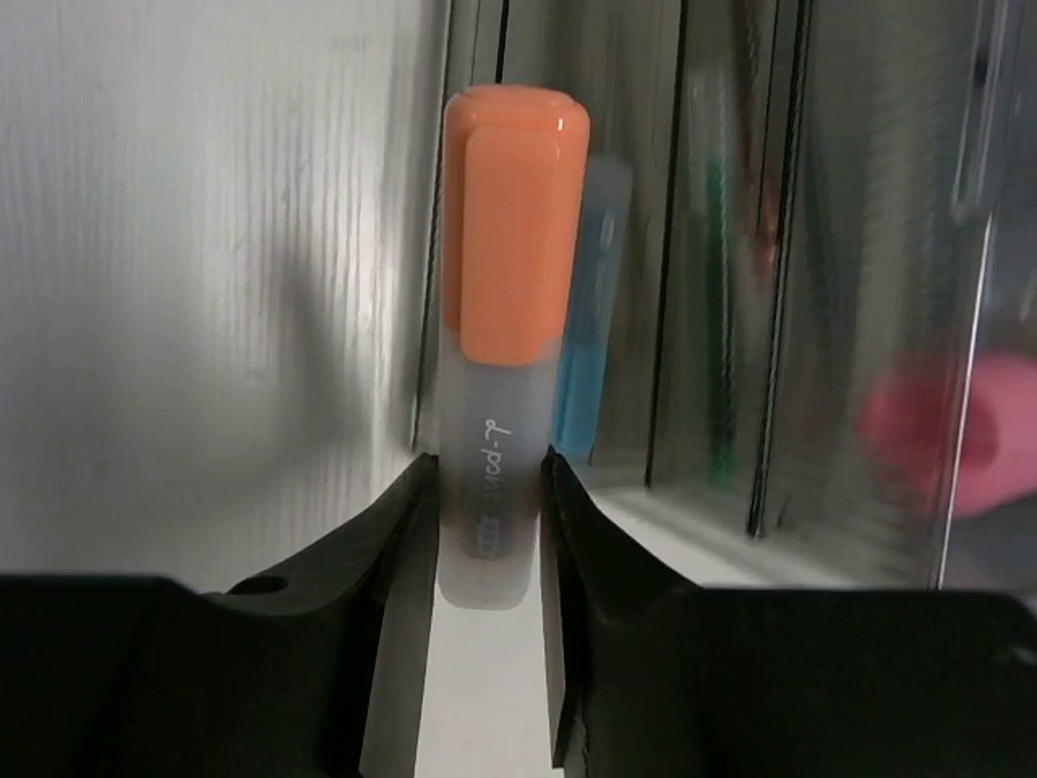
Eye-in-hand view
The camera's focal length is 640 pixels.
Q1. How wide should I open the fingers to get around the orange-capped marker at pixel (512, 138)? Report lengths in inches.
A1. It's about 0.9 inches across.

